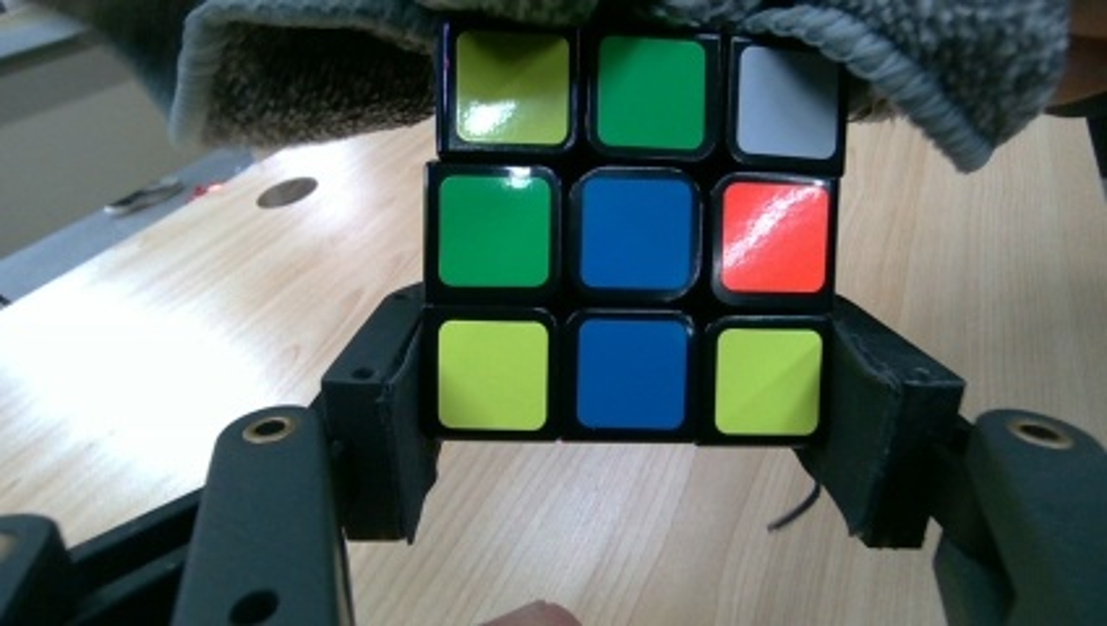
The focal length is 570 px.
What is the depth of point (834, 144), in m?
0.082
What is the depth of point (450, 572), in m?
0.192
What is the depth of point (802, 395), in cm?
8.5
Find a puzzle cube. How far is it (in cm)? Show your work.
Pixel: (635, 236)
Edge pixels: (427, 228), (834, 245)
Span in pixels = sqrt((834 - 427)^2 + (245 - 228)^2) = 407 px
Physical span: about 6.0 cm
Depth = focal length * physical span / span in pixels = 570 * 6.0 / 407 = 8.4 cm
